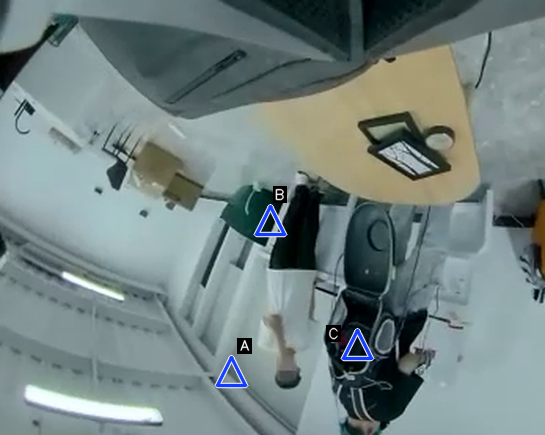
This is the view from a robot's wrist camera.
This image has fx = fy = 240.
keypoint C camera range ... 1.0 m
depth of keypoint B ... 2.9 m
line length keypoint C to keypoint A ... 3.0 m
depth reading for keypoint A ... 3.4 m
